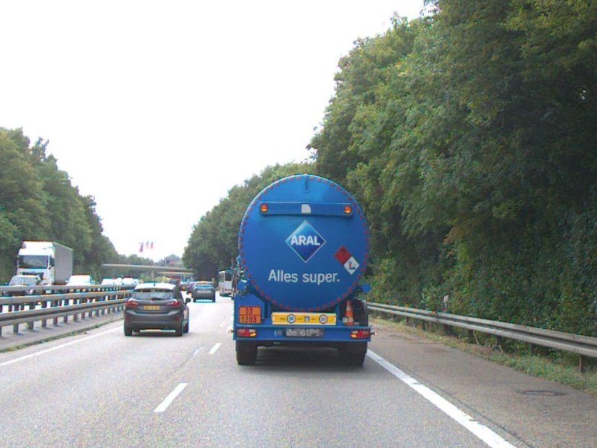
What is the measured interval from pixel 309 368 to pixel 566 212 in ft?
34.7

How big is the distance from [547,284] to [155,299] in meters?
10.9

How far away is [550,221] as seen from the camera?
32032mm

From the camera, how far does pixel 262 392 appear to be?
1650 cm

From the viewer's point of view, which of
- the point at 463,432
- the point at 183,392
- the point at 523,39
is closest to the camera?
the point at 463,432

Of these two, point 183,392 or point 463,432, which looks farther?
point 183,392

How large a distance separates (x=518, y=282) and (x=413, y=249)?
80.3 ft

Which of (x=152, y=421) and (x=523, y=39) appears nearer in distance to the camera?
(x=152, y=421)

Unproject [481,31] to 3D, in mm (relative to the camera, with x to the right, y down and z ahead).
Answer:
(3162, -3146, 19928)

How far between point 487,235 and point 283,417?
26.8 metres

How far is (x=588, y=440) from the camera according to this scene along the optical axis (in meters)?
11.6

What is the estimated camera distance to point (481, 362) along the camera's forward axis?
77.8 ft

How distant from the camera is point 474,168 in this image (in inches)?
1145

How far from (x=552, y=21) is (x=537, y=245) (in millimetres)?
20302

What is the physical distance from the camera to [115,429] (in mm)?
11997

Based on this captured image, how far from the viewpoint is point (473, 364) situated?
74.9ft

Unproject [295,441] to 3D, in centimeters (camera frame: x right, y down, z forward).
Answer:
(-3, 204, 1125)

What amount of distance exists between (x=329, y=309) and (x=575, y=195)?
10013mm

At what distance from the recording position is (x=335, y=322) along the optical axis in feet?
64.8

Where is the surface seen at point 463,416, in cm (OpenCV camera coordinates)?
(198, 219, 1365)

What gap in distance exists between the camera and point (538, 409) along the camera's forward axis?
1460 centimetres

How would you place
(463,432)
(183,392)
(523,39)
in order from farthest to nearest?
(523,39) → (183,392) → (463,432)

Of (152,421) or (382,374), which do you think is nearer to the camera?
(152,421)
